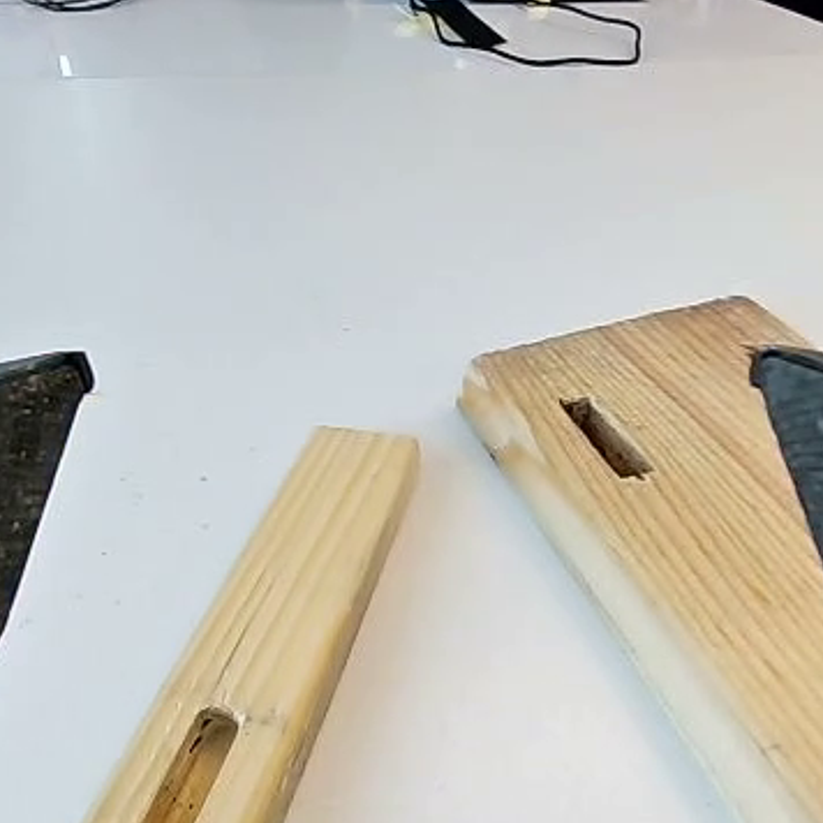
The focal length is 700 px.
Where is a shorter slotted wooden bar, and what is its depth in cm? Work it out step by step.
Pixel: (278, 636)
Endpoints: (209, 611), (336, 683)
Apparent span = √((336 - 209)² + (683 - 611)²) = 146 px
Real span ≈ 3.6 cm
Distance = focal length · real span / apparent span = 700 · 3.6 / 146 = 17.3 cm
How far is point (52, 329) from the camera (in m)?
0.29
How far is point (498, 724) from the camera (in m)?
0.17
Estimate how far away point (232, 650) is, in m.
0.17
